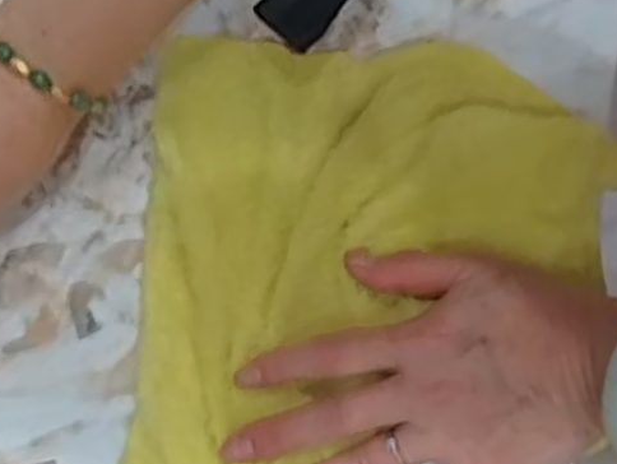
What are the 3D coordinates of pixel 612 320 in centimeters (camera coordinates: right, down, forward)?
(12.4, 3.6, 37.3)

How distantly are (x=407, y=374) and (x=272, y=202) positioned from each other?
0.346 feet

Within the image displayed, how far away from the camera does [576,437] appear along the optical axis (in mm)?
376

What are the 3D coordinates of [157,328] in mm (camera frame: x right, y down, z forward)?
(-68, 43, 420)

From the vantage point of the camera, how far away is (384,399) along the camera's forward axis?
0.385m

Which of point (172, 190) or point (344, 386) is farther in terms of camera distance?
point (172, 190)

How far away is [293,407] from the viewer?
396 mm

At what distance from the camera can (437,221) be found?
1.389 ft

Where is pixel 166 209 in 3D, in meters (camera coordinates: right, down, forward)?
(-0.066, -0.010, 0.431)

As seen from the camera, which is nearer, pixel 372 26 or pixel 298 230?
pixel 298 230

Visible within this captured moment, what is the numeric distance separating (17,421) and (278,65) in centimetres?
20.4

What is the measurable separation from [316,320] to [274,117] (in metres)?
0.101

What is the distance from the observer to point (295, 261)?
421 mm

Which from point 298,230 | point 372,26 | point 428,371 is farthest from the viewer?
point 372,26

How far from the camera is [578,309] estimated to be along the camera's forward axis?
37.9cm

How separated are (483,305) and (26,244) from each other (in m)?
0.214

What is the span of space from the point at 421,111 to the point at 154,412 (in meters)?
0.185

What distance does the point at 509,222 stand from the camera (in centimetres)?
41.8

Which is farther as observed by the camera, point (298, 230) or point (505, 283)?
point (298, 230)

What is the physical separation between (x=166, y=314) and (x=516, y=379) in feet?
0.519

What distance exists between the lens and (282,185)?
17.04 inches

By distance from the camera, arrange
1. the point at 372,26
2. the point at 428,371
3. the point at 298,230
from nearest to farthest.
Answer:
1. the point at 428,371
2. the point at 298,230
3. the point at 372,26

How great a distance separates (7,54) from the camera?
386 mm
